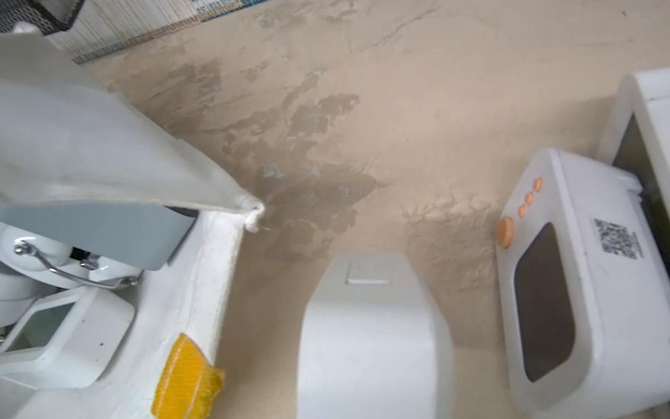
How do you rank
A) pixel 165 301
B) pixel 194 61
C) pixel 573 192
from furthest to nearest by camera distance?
pixel 194 61, pixel 165 301, pixel 573 192

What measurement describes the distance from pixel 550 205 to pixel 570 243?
0.90 inches

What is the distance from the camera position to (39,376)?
22.8 cm

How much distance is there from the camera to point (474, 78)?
0.915 ft

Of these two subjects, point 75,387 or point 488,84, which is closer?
point 75,387

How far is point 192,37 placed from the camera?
1.613 ft

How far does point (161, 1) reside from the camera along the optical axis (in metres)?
0.537

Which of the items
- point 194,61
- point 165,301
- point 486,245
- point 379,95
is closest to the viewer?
point 486,245

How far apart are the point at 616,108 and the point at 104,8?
0.618 m

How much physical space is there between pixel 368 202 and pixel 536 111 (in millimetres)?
125

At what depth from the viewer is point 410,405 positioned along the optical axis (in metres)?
0.064

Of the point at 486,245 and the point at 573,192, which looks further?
the point at 486,245

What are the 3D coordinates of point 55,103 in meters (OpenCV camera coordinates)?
(-0.136, -0.047, 0.204)

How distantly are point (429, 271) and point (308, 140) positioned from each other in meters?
0.152

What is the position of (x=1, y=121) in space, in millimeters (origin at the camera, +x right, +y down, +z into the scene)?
(-135, -32, 172)

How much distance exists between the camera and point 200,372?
0.542 ft

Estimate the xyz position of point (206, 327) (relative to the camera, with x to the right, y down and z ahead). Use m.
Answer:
(-0.056, 0.050, 0.169)

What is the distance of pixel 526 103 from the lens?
24.8 centimetres

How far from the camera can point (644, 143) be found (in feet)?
0.460

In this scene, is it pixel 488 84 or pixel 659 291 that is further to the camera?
pixel 488 84

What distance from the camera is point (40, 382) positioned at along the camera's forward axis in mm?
236

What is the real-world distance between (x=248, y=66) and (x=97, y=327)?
0.270 meters

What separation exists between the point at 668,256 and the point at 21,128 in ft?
0.856
